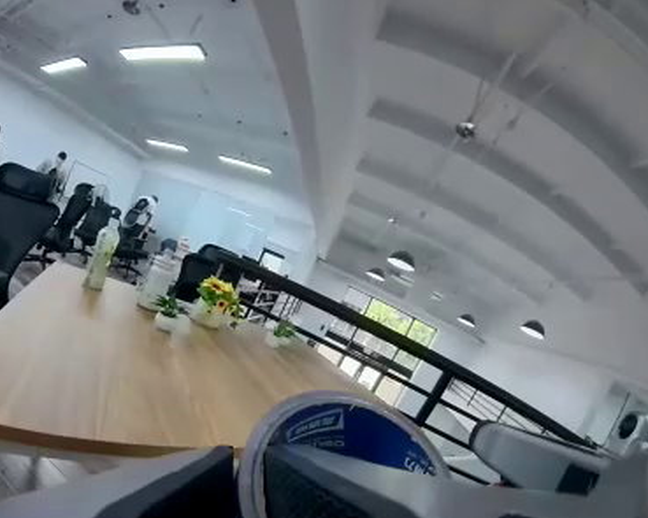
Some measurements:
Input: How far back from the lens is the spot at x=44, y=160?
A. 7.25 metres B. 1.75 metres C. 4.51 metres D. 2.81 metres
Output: D. 2.81 metres
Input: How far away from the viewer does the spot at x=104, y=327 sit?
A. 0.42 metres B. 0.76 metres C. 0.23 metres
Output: A. 0.42 metres
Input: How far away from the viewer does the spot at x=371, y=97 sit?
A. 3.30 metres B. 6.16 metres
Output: A. 3.30 metres
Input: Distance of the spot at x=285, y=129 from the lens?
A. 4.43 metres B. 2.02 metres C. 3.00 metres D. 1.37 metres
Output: A. 4.43 metres
